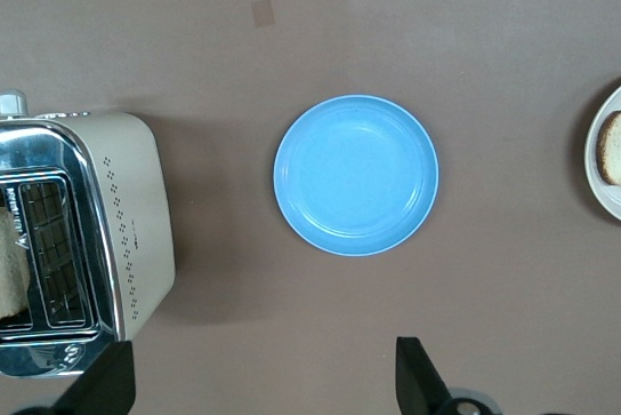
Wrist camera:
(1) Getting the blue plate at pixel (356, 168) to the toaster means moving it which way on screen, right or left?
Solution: Left.
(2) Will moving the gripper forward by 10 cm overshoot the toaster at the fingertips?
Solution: No.
